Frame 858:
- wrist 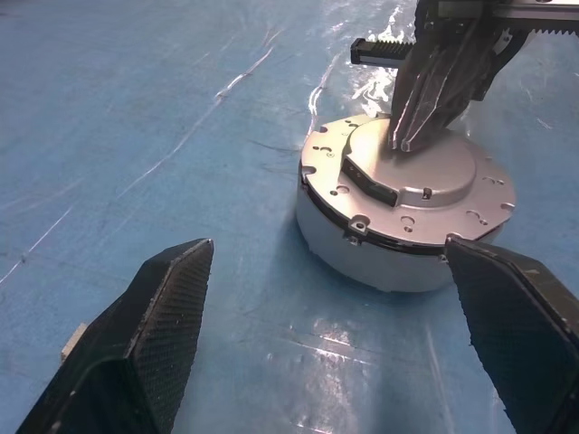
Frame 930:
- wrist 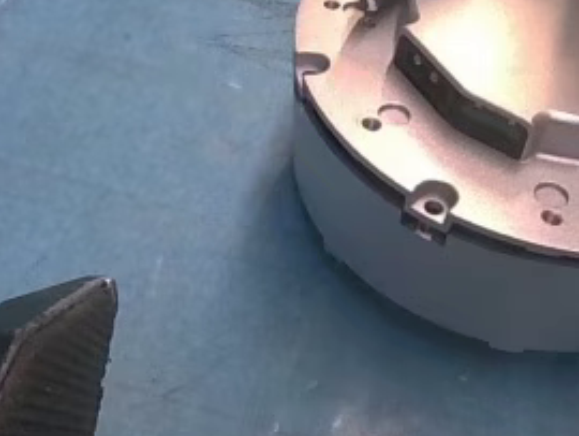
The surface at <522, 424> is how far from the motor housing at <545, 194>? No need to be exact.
0.04 metres
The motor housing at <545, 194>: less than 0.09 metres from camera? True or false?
false
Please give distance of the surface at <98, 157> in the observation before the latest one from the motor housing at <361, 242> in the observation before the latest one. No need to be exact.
0.17 metres
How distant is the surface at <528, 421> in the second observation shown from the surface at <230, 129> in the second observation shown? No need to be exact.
0.09 metres
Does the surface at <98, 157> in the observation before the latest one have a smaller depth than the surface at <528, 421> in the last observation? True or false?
false
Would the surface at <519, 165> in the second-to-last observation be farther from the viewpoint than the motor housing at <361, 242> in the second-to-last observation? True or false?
true
